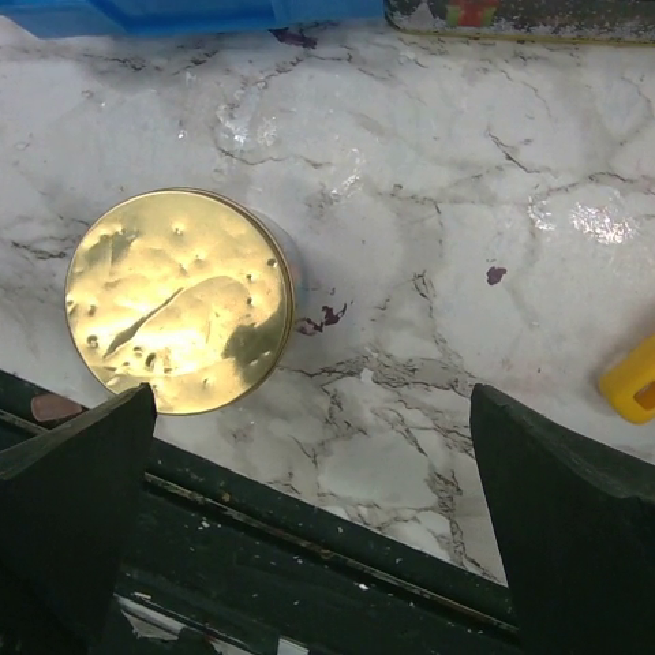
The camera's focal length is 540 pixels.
Relative to the hand, does the blue bin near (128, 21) fall on the left or right? Return JSON. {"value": "left"}
Along the approach direction, how far must the gripper still advance to reach the gold lid? (Unit: cm) Return JSON. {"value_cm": 5.3}
Along the gripper's pointing direction, would the blue bin lie beyond a 27 centimetres advance? Return JSON. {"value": false}
Which way must you shift to be aligned with the gold lid: left or right? Return JSON. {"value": "left"}
